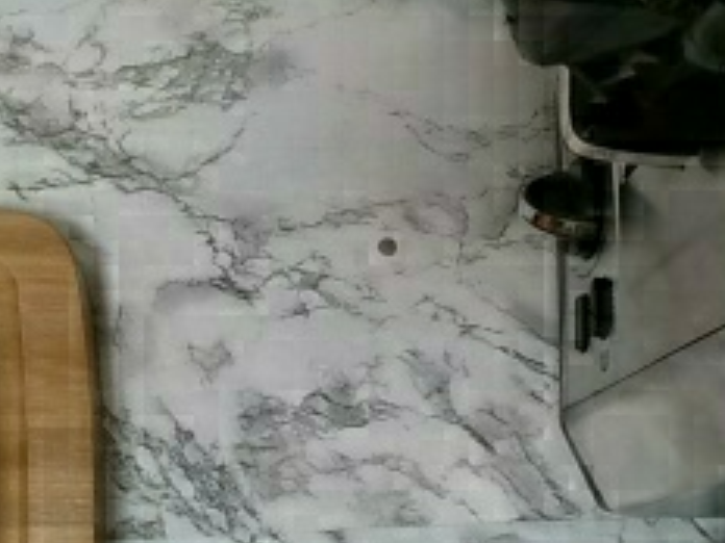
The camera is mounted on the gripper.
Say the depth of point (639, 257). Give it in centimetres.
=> 22 cm
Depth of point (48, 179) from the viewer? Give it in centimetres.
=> 31 cm
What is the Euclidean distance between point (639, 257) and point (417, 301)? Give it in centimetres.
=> 9 cm
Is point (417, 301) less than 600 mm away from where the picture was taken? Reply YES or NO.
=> YES
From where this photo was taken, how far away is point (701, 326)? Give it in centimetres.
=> 19 cm
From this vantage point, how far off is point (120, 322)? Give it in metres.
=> 0.29 m
